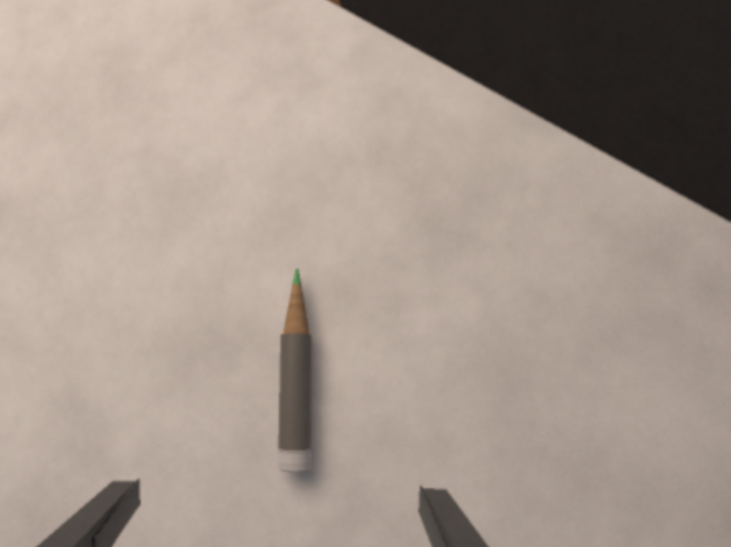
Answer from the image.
Q: Robot, how far forward along the gripper's pointing direction is the marker from your fingertips?
A: 0.10 meters
Q: How far is the spot at pixel <33, 90> displaced sideways from the gripper fingers?
A: left by 0.18 meters
Q: Determine the left-right offset of the spot at pixel <694, 434> from the fingertips.
A: right by 0.19 meters
Q: Does the spot at pixel <579, 330> lie closer than 0.4 meters to the tips of the claw?
A: yes
Q: How far does the hand have to reach forward to get level with the spot at pixel <33, 90>?
A: 0.19 meters
